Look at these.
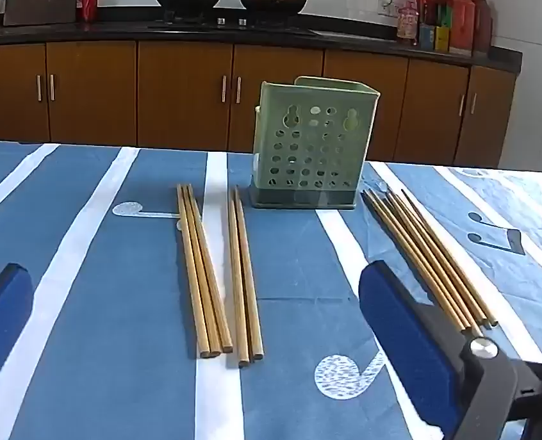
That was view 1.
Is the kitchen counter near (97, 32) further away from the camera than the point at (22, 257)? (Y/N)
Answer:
Y.
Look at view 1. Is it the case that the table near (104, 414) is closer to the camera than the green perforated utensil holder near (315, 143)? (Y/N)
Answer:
Y.
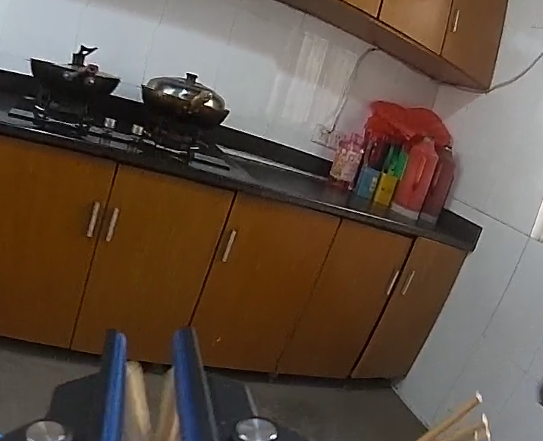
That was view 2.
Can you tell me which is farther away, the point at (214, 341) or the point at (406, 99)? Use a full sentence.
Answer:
Comparing the point at (406, 99) and the point at (214, 341), the more distant object is the point at (406, 99).
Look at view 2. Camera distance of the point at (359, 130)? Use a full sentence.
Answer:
The distance between the lens and the point at (359, 130) is 223.5 centimeters.
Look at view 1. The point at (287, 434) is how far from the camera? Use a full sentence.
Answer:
In camera coordinates, the point at (287, 434) has a depth of 21.0 centimeters.
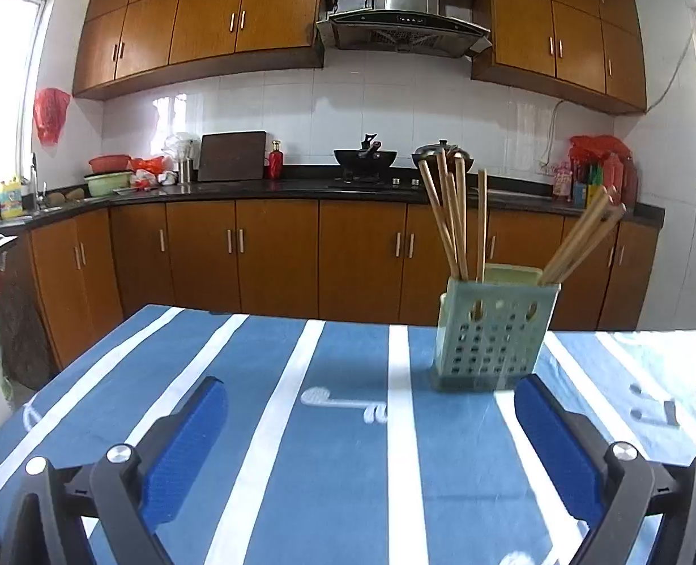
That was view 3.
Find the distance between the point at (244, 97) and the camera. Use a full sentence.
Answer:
Along the camera's viewing axis, the point at (244, 97) is 185.1 centimeters out.
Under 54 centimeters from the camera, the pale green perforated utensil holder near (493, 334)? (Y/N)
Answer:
Y.
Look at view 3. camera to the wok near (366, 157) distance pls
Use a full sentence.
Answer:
The wok near (366, 157) lies at roughly 154.6 centimeters from the camera.
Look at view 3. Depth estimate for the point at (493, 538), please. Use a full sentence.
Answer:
From where the picture was taken, the point at (493, 538) is about 19.9 centimeters away.
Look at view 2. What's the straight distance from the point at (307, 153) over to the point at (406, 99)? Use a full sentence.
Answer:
The distance from the point at (307, 153) to the point at (406, 99) is 63.9 centimeters.
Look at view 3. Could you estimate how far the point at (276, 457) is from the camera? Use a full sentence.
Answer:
The camera is separated from the point at (276, 457) by 29.1 centimeters.
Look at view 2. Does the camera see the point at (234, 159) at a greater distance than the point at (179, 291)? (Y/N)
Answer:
Y.
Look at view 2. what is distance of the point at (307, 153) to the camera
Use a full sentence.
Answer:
The point at (307, 153) lies at roughly 216.2 centimeters from the camera.
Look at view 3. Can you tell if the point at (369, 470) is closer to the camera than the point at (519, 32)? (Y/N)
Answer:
Y.
